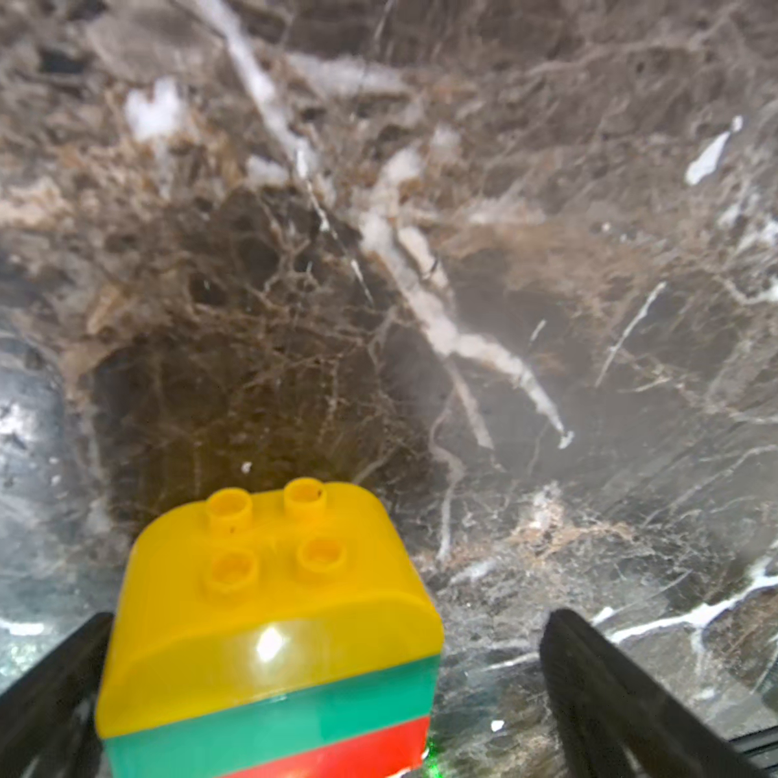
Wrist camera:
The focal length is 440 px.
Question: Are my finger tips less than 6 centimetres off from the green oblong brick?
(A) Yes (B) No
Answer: A

